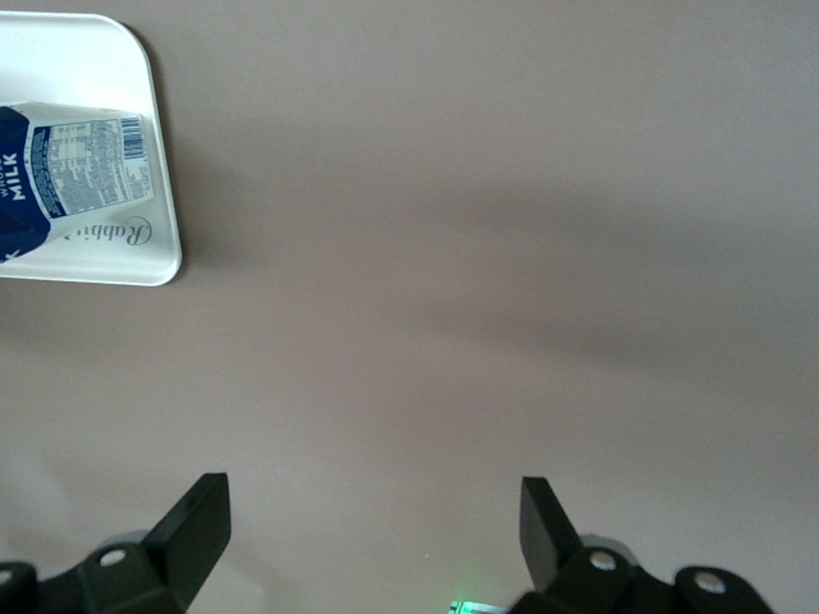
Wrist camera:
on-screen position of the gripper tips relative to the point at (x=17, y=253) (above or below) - below
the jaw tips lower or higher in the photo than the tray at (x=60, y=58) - lower
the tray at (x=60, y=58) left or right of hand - left
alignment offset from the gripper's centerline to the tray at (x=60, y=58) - left: 10.5 in, up: 9.1 in
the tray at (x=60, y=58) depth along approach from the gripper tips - 10.1 in
